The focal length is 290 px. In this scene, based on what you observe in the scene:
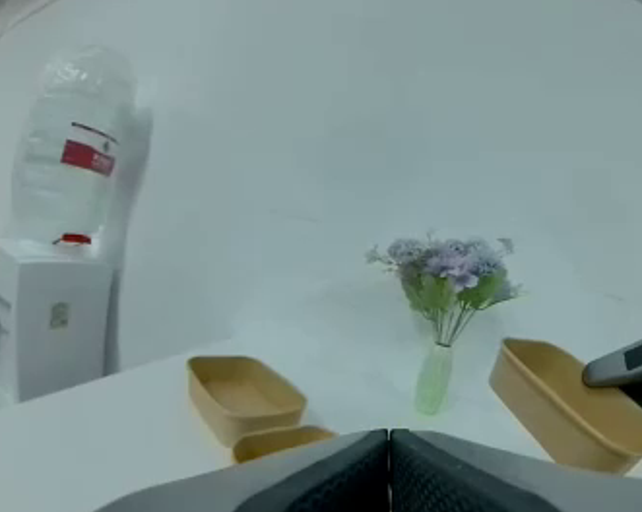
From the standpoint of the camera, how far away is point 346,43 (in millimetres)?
701

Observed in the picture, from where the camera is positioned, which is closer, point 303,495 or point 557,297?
point 303,495

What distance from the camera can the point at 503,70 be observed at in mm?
590

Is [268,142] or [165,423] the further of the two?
[268,142]

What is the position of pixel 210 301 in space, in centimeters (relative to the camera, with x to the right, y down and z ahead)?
(-27.3, 10.7, 71.7)

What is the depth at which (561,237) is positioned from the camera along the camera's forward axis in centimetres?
51.7

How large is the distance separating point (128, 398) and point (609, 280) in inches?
36.61

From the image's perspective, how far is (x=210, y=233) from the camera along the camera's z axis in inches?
28.89

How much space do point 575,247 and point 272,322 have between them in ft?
2.36

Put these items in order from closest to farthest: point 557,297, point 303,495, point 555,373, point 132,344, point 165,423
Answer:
point 303,495 → point 555,373 → point 165,423 → point 557,297 → point 132,344

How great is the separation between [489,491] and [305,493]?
47 millimetres

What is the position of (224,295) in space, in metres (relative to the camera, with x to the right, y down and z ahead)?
(-0.235, 0.092, 0.708)

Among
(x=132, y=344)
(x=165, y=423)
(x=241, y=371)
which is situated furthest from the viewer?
(x=132, y=344)

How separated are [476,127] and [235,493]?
745 millimetres

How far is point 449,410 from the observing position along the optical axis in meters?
0.47

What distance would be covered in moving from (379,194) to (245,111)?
42.2cm

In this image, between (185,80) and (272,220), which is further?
(185,80)

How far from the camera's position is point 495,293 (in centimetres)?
40.6

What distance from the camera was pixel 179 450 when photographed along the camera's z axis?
10.20 inches

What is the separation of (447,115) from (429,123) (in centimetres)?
4.7

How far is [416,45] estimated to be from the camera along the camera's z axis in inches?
25.71

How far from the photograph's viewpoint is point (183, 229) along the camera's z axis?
2.486 feet

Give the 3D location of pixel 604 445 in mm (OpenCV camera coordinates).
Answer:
(194, 133, 119)
